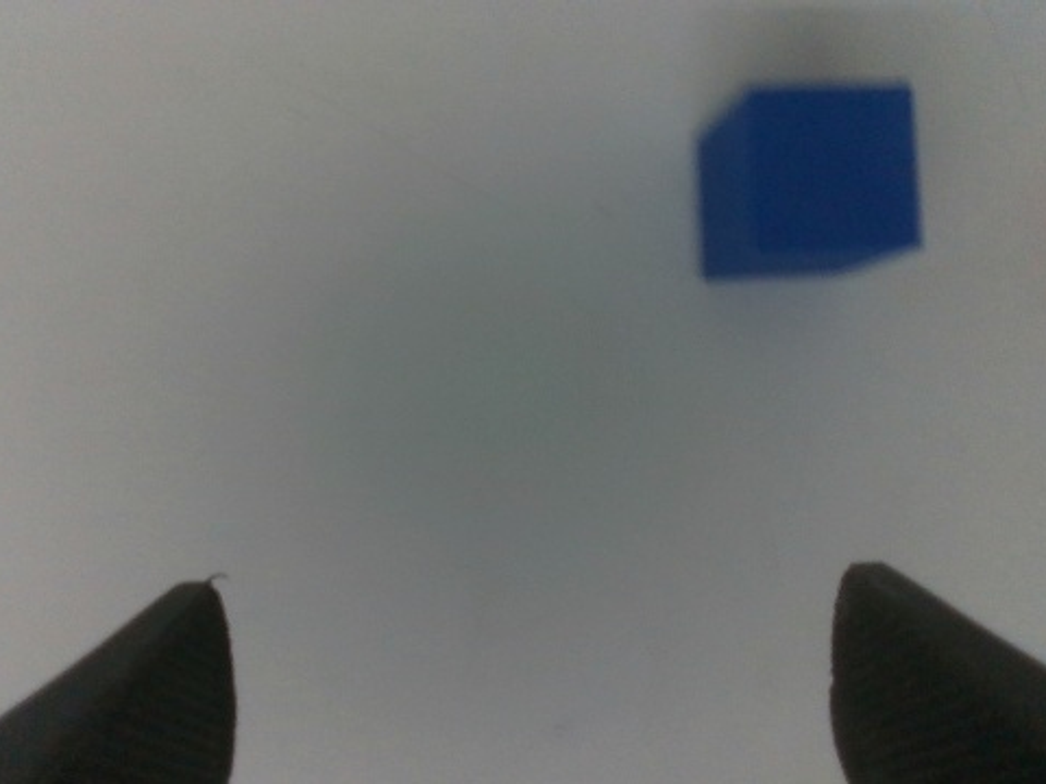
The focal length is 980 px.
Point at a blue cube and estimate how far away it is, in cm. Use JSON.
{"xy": [809, 179], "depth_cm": 27.1}
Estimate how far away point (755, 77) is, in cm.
32.3
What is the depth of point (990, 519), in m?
0.328
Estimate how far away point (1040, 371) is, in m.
0.329
